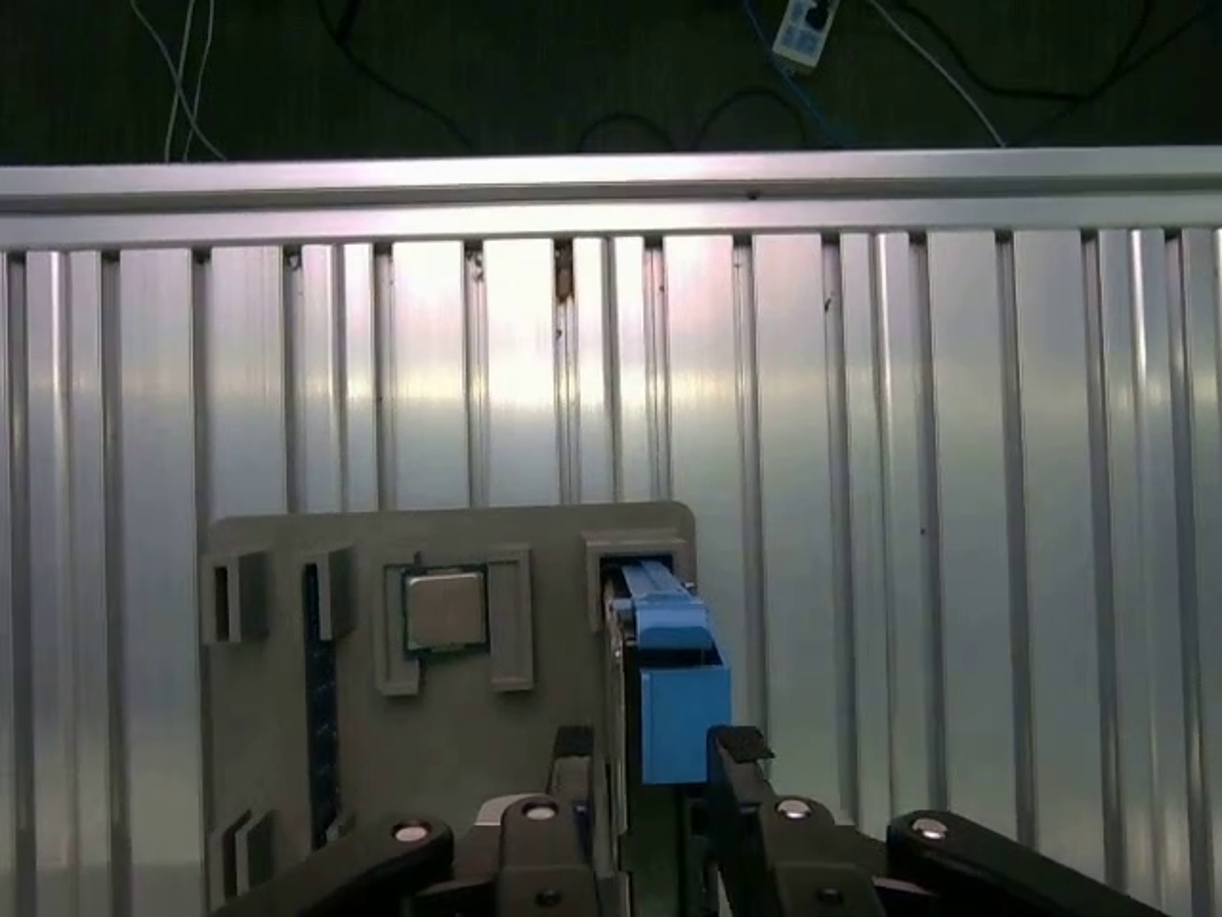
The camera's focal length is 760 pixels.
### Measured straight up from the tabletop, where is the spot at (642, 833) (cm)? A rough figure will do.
16

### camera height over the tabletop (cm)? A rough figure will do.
33

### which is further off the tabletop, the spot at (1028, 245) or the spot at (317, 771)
spot at (317, 771)

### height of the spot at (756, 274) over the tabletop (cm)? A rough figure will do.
0

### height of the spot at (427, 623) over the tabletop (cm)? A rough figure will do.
2

